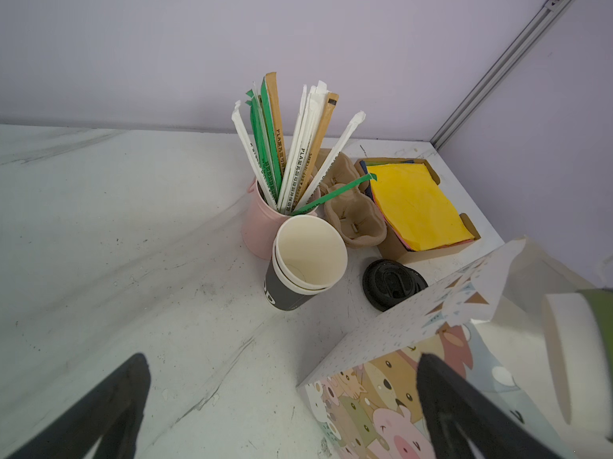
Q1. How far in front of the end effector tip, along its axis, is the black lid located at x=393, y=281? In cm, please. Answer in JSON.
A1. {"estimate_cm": 28.7}

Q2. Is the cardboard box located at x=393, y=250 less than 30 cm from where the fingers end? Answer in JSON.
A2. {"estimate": false}

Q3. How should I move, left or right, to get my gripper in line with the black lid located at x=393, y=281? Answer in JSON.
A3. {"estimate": "right"}

